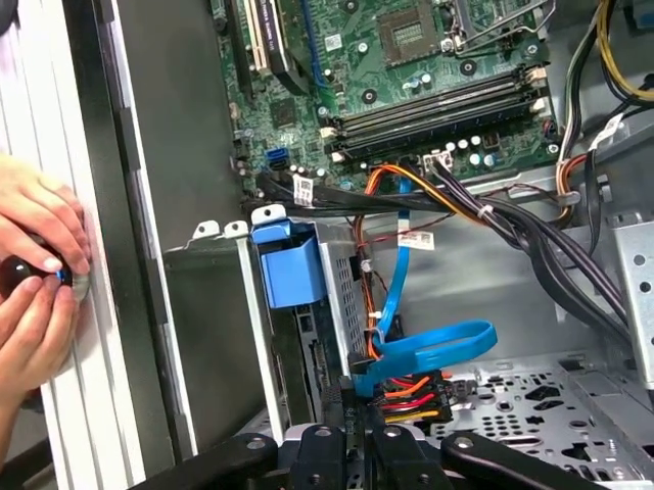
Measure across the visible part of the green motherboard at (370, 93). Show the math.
Actual size: about 24.8 cm
Edges: (228, 96), (546, 90)
Size in the image = sqrt((546 - 228)^2 + (96 - 90)^2) = 318 px
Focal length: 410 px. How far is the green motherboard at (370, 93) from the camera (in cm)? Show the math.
Distance = focal length * actual size / size in the image = 410 * 24.8 / 318 = 32.0 cm
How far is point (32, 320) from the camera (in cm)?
36.8
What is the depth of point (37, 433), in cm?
77.5
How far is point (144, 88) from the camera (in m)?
0.217
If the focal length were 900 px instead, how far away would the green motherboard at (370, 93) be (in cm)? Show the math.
Distance = focal length * actual size / size in the image = 900 * 24.8 / 318 = 70.2 cm
